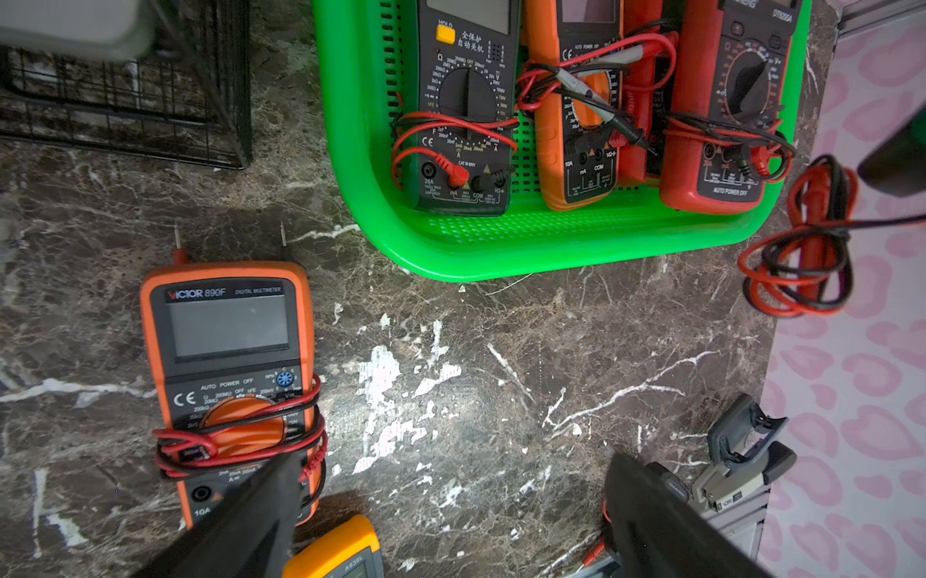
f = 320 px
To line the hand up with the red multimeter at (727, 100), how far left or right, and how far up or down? Right by 197 millimeters, up by 96 millimeters.
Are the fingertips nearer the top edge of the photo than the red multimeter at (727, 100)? No.
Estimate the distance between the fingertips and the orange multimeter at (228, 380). 158 millimeters.
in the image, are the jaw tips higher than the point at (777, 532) Yes.
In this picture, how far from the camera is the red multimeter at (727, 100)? 232 millimeters.
